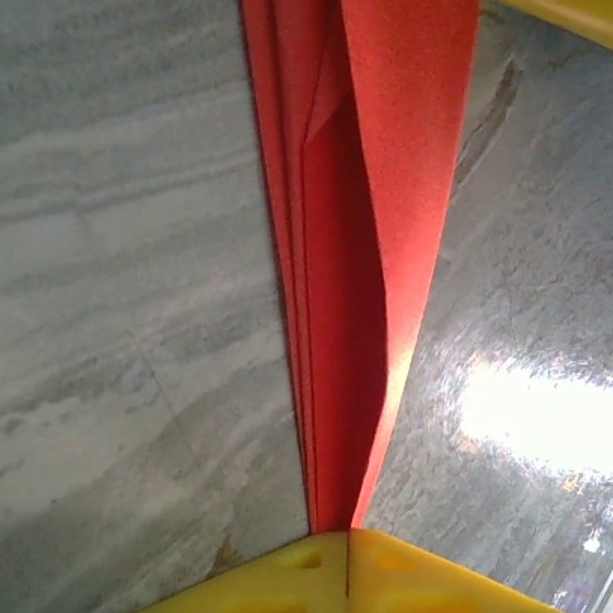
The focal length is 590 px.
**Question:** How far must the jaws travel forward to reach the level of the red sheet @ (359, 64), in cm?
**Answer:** 0.8 cm

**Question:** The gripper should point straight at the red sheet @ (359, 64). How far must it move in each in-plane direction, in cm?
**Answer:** right 0.2 cm; up 7.2 cm

